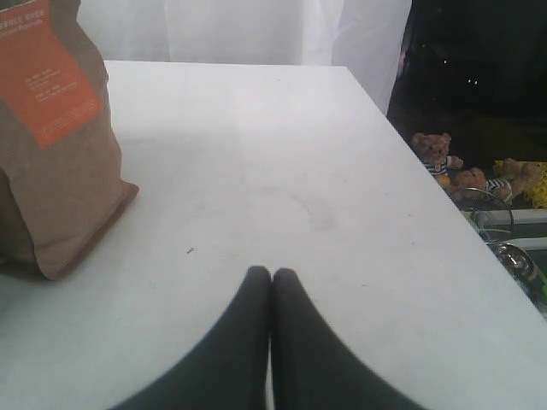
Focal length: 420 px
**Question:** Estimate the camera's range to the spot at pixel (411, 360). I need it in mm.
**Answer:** Around 268 millimetres.

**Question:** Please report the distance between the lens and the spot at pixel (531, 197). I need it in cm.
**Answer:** About 103.4 centimetres.

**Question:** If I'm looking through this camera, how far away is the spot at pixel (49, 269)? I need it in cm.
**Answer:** The spot at pixel (49, 269) sits about 30.3 centimetres away.

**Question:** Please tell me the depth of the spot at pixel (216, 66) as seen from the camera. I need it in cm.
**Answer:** Estimated at 68.9 centimetres.

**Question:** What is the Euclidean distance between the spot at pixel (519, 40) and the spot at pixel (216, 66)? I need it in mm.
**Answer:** 879 millimetres or so.

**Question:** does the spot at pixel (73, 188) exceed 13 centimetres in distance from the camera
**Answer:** Yes.

